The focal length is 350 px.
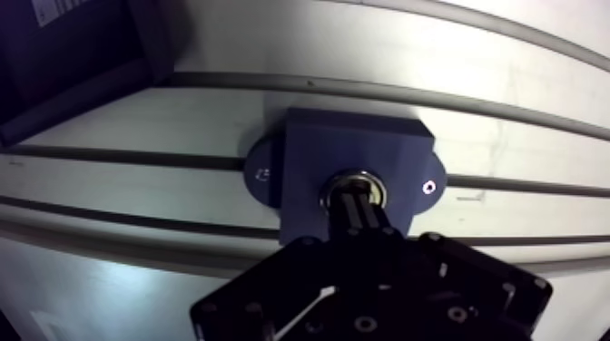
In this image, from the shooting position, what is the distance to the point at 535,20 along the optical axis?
0.15m

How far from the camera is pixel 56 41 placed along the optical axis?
0.507 ft

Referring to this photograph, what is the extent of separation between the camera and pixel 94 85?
147 millimetres

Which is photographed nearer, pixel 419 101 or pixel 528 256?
pixel 419 101

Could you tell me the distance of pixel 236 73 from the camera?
7.08 inches

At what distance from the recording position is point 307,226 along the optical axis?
0.19 meters

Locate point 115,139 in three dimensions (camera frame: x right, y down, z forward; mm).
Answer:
(-108, -21, 194)

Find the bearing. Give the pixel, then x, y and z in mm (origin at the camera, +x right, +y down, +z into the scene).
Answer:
(381, 188), at (46, 7, 174)

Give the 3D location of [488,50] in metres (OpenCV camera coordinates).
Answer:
(0.109, -0.068, 0.161)

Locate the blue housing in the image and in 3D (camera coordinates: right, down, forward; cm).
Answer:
(354, 145), at (3.0, -1.4, 16.6)

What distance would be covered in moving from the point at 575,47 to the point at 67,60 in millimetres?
311

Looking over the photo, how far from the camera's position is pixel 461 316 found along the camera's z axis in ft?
0.26

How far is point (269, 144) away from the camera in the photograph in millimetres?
185

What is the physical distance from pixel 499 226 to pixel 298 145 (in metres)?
0.17

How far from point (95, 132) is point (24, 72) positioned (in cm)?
6.4

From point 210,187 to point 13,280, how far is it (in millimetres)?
255

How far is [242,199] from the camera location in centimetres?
21.3

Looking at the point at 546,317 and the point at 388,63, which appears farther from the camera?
the point at 546,317

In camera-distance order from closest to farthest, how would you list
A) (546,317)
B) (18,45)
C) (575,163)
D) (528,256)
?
(18,45), (575,163), (528,256), (546,317)

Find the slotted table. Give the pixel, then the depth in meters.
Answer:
[508, 90], 0.172 meters
